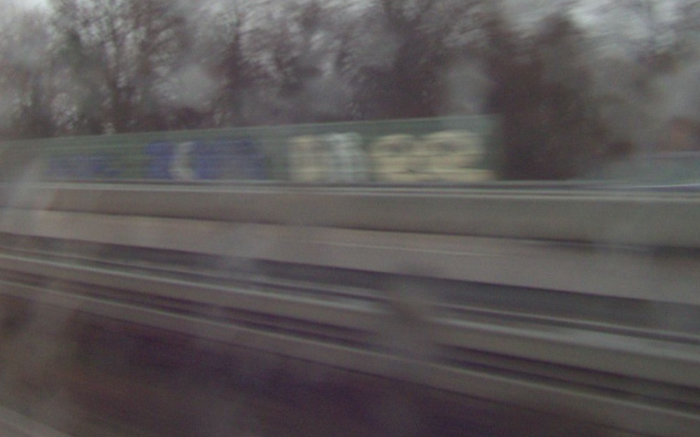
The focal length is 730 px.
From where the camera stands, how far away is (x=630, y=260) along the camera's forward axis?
9.55 ft

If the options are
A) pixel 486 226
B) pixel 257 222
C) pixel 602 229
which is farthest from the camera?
pixel 257 222

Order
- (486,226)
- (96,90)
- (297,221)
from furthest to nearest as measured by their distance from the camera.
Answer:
(96,90)
(297,221)
(486,226)

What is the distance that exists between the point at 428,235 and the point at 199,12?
1305 inches

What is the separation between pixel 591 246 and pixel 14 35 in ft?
137

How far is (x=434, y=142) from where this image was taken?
21.7 m

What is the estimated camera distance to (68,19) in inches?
1692

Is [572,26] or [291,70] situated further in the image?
[291,70]

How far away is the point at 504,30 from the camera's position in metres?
24.0

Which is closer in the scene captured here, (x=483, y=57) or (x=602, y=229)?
(x=602, y=229)

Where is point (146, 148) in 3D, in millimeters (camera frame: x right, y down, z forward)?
(-8390, -2805, 29516)

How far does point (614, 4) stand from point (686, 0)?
381 cm

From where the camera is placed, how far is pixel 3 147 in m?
37.1

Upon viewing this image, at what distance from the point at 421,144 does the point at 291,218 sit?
18.3 m

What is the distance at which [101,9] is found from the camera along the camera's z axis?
4412 centimetres

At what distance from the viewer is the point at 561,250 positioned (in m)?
3.09

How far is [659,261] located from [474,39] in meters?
22.1

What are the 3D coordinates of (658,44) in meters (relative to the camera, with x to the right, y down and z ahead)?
(14.45, -8.05, 35.61)

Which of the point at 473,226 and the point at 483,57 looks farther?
the point at 483,57

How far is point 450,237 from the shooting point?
3.38 m

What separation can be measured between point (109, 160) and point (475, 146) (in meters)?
17.4

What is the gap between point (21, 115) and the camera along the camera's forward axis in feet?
139

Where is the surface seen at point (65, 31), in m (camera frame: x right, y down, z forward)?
(-15.12, -9.65, 37.20)
